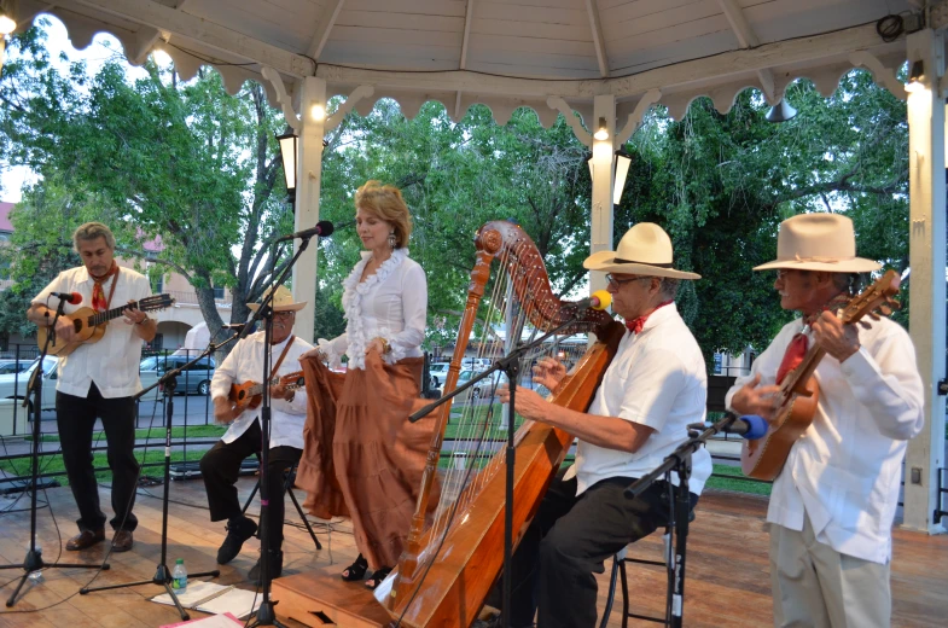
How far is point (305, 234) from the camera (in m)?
3.190
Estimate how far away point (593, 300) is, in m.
2.742
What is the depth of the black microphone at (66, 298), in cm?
380.1
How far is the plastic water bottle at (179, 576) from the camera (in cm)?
362.9
